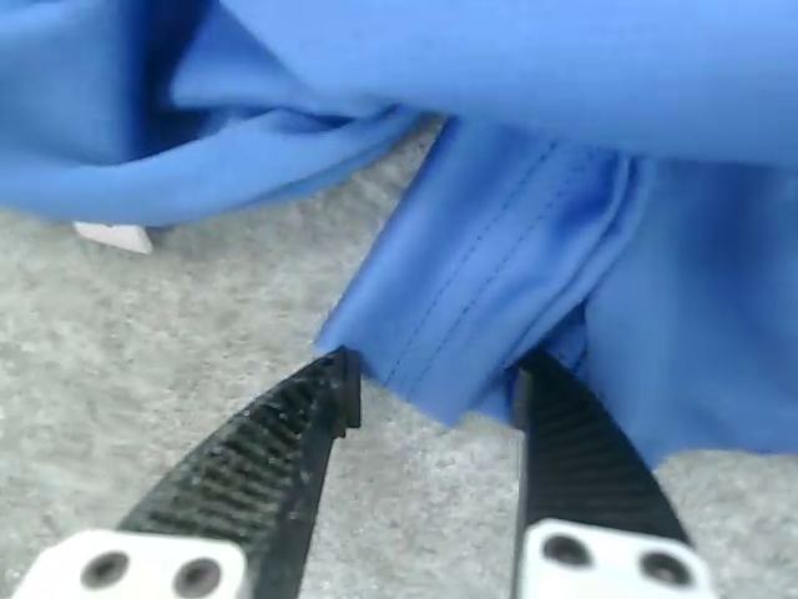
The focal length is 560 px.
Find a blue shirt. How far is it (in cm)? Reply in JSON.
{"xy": [498, 312], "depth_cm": 11.4}
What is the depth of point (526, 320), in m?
0.113
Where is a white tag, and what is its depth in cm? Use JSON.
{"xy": [114, 233], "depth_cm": 11.8}
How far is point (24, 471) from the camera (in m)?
0.141
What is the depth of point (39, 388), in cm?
13.3
